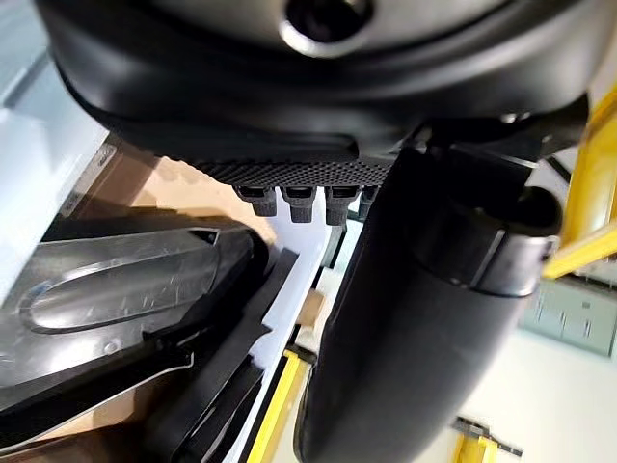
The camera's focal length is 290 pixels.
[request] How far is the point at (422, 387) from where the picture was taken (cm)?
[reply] About 6.7 cm.
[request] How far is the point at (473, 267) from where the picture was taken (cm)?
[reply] About 5.4 cm.
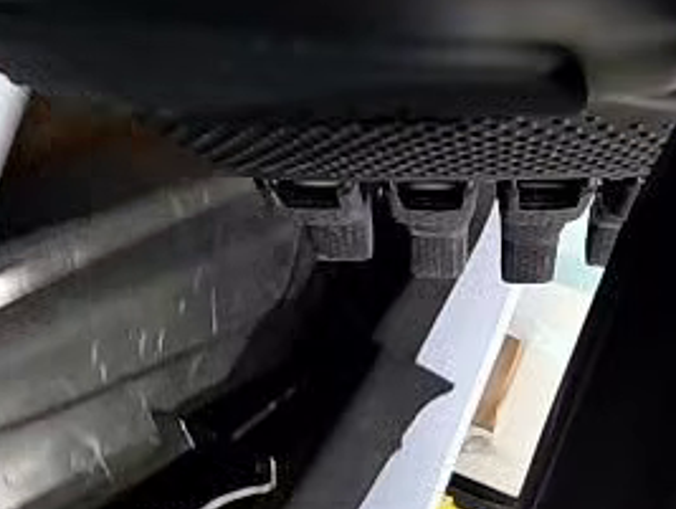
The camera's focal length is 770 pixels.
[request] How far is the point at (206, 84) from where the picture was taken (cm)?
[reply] About 7.0 cm.
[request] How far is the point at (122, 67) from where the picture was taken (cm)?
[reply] About 7.0 cm.
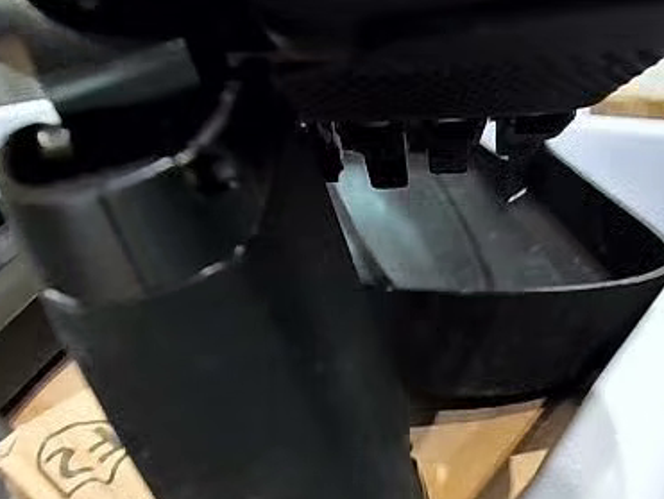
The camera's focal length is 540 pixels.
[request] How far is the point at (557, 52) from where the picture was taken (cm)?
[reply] About 6.3 cm.
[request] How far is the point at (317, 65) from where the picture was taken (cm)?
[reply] About 6.5 cm.
